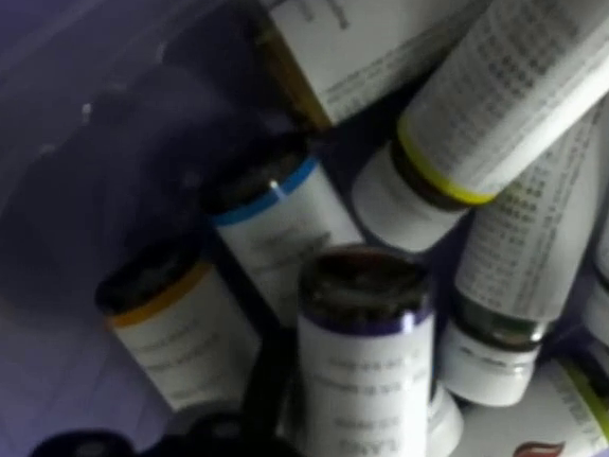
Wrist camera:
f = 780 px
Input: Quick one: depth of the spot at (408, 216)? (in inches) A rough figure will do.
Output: 6 in
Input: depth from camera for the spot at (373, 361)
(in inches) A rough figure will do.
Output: 5 in
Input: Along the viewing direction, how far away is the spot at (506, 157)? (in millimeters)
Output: 133 mm
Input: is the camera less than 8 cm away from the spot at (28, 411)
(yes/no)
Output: no
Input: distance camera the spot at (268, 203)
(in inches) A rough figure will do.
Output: 5 in
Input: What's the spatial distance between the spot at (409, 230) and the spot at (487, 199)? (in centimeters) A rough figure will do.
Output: 2 cm
